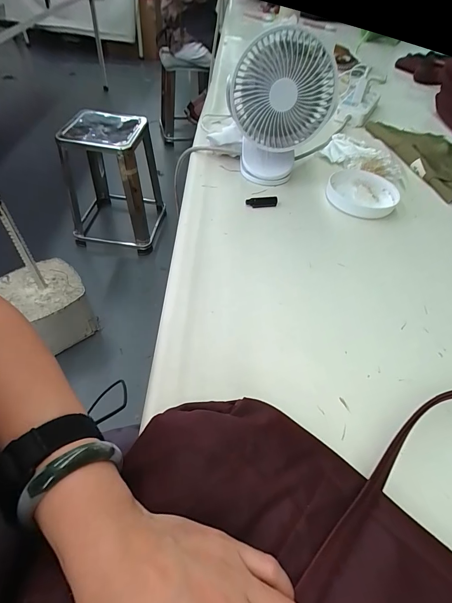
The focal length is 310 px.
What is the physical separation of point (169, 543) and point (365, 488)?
0.475ft

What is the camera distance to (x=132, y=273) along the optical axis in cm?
135.9

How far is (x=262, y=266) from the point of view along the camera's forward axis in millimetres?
406

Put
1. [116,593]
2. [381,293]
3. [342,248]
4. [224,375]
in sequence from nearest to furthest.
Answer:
[116,593] < [224,375] < [381,293] < [342,248]

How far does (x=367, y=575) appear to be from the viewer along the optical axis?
0.202 m

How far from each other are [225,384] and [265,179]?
1.194ft

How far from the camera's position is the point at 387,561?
0.208m

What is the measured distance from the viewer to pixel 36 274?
3.313 feet

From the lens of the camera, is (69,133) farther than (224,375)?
Yes

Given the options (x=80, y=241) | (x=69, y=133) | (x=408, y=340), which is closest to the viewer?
(x=408, y=340)

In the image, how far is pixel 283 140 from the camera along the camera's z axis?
500mm

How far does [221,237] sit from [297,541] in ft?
1.109

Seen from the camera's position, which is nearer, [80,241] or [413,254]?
[413,254]

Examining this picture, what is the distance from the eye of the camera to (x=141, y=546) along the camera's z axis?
0.176 meters

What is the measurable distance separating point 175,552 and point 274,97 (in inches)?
19.95

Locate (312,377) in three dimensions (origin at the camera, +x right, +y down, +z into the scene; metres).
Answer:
(0.086, 0.076, 0.310)

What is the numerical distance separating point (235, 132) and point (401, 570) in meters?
0.580

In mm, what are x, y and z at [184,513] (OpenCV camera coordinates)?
(-28, 141, 208)

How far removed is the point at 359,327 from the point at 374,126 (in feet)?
1.886

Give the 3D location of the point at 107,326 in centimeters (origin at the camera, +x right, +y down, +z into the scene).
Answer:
(-45.2, 9.5, 119.2)

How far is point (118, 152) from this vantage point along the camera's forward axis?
1.146 m

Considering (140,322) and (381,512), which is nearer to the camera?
(381,512)

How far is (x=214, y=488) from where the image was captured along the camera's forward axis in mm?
217
